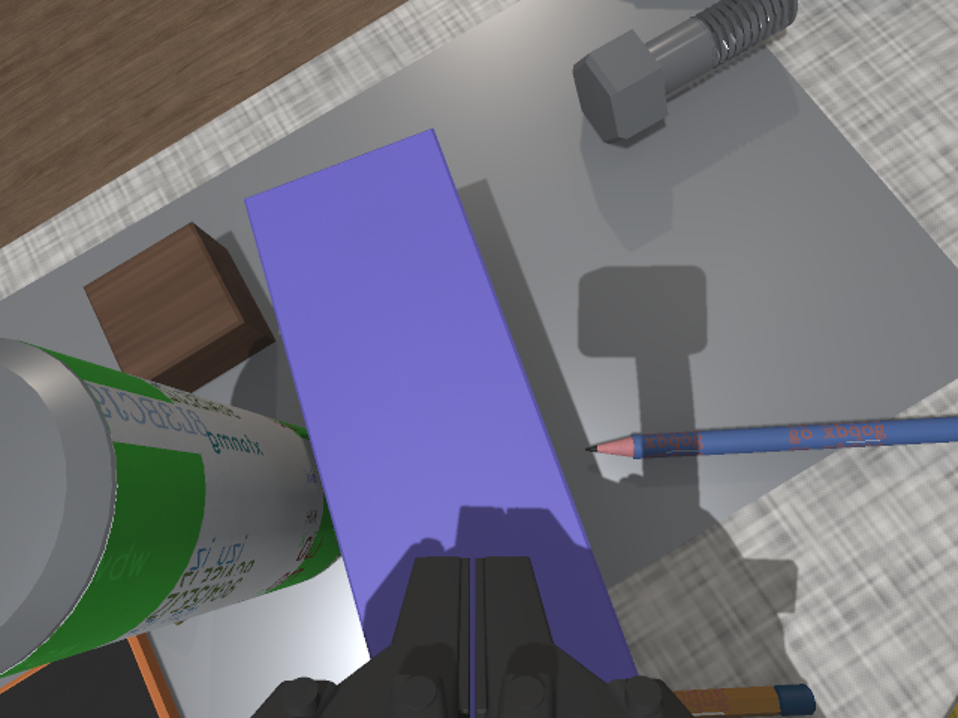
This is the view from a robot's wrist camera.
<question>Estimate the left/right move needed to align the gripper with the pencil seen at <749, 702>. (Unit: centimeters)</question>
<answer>right: 8.1 centimeters</answer>
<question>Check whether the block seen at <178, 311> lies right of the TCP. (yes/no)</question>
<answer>no</answer>
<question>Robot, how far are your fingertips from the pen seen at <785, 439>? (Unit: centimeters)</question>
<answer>13.3 centimeters</answer>
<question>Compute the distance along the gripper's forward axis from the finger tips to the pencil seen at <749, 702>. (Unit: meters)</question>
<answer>0.044 meters</answer>
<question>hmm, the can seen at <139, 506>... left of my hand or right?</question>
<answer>left</answer>
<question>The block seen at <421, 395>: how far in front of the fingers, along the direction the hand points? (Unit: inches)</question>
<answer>1.8 inches</answer>
